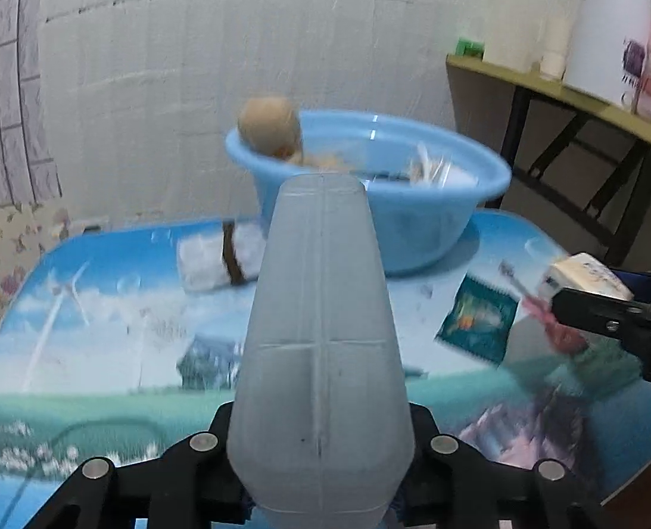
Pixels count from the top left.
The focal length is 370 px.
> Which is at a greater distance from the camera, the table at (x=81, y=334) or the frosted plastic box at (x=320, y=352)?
table
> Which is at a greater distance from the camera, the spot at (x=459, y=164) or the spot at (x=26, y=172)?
spot at (x=26, y=172)
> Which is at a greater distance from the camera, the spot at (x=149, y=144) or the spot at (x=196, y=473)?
spot at (x=149, y=144)
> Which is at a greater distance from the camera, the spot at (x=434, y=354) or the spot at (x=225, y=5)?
spot at (x=225, y=5)
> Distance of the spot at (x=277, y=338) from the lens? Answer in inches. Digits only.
2.9
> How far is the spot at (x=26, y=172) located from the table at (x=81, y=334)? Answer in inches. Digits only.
26.6
